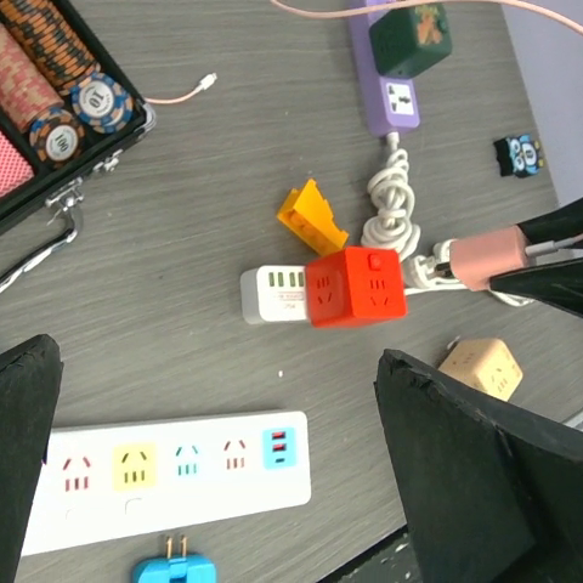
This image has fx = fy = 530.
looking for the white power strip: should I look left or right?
left

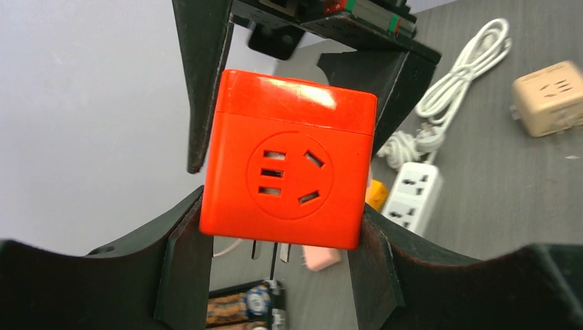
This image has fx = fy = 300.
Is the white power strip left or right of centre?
right

